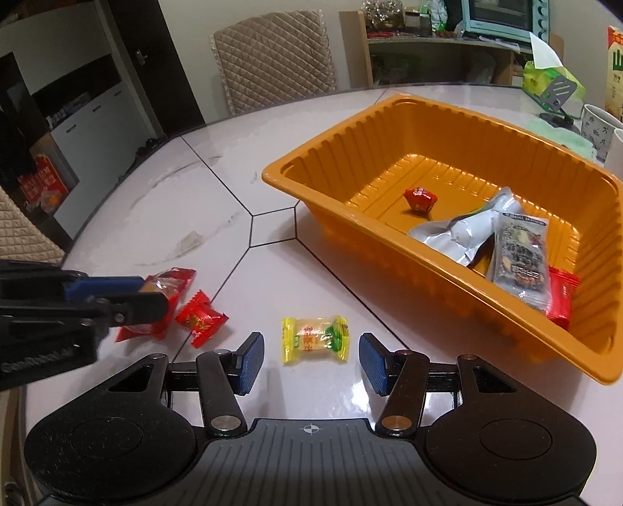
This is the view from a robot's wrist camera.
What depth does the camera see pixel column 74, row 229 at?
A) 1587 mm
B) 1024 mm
A
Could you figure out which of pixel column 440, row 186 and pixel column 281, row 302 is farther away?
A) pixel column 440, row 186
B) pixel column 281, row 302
A
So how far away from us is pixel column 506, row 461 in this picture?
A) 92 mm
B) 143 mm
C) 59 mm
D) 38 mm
D
